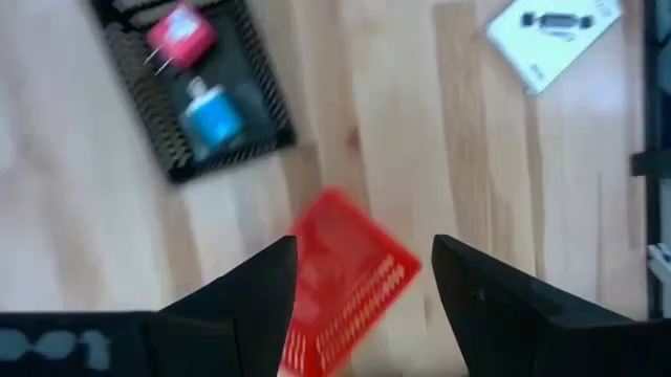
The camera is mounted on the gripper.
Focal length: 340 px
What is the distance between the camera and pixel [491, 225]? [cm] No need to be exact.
It's about 37 centimetres away.
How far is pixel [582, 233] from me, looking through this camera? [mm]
Somewhere near 390 millimetres.
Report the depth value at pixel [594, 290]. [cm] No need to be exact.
It's roughly 40 centimetres from the lens.
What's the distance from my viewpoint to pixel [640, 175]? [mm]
The depth is 391 millimetres.
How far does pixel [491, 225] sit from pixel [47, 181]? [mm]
approx 444 millimetres
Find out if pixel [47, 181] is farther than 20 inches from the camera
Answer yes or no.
No.
